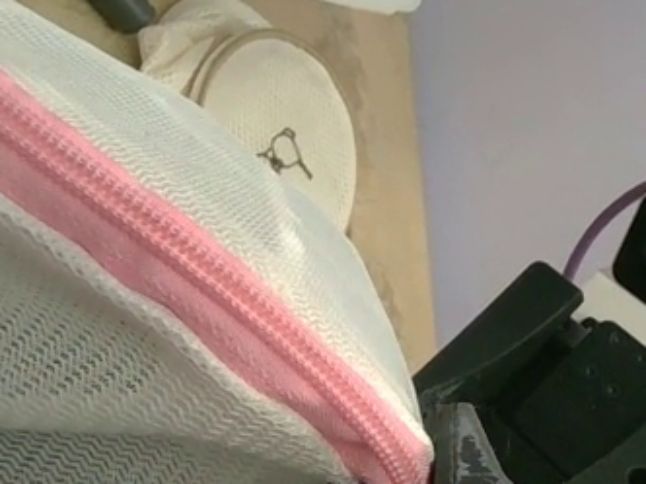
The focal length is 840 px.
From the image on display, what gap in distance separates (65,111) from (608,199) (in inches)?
27.80

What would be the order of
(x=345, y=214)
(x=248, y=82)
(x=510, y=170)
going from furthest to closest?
(x=510, y=170), (x=345, y=214), (x=248, y=82)

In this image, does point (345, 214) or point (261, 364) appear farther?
point (345, 214)

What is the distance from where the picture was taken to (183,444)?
0.345ft

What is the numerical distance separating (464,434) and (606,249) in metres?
0.67

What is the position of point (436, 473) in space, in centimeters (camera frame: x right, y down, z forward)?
(1.5, 3.1, 11.0)

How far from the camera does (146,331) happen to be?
101mm

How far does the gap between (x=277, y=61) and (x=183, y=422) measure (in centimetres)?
46.2

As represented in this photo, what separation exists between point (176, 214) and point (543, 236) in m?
0.69

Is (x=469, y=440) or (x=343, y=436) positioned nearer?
(x=343, y=436)

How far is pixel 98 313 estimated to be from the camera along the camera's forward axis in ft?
0.34

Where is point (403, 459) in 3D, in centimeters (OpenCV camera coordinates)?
(1.0, 2.7, 10.2)

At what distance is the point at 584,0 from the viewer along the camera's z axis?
774 millimetres

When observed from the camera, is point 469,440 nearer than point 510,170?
Yes

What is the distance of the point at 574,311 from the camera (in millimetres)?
279

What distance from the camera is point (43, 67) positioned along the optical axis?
0.11m

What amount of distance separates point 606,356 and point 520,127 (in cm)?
55.5

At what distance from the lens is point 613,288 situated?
0.30m

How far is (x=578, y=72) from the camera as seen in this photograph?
77.1cm

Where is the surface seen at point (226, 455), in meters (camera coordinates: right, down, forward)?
(-0.011, 0.026, 0.104)

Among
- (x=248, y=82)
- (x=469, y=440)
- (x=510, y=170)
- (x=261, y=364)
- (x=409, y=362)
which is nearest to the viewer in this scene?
(x=261, y=364)

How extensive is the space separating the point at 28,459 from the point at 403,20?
771 millimetres

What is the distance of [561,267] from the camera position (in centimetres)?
76.3
